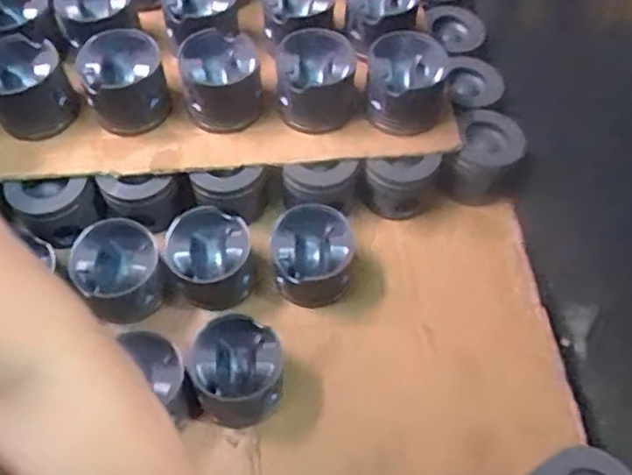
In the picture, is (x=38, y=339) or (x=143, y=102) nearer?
(x=38, y=339)

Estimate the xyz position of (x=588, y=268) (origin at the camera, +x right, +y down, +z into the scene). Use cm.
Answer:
(36.8, 4.2, 85.2)

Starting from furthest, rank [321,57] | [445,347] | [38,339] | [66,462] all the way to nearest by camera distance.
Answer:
[321,57] → [445,347] → [66,462] → [38,339]

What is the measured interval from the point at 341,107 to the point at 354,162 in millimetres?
63

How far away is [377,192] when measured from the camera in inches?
28.19

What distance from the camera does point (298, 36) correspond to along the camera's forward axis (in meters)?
0.716

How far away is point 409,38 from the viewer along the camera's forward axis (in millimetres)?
693

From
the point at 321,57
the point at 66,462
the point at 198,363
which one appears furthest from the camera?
the point at 321,57

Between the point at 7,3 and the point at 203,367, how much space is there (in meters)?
0.504

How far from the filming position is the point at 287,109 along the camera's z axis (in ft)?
2.327

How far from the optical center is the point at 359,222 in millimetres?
750

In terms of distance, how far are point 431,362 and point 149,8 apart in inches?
22.22

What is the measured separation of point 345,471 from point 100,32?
0.528 meters

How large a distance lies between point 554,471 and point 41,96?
646mm

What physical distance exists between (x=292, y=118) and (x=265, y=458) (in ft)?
1.192

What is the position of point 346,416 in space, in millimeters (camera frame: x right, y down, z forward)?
(30, 179, 631)

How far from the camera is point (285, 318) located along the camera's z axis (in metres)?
0.690

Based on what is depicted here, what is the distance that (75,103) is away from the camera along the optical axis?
28.58 inches

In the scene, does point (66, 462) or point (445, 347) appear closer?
point (66, 462)

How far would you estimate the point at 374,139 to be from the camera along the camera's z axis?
711 millimetres

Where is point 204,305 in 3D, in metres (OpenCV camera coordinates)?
(-0.122, 0.074, 0.687)

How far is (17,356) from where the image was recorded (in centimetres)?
23.4

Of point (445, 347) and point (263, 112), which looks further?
point (263, 112)
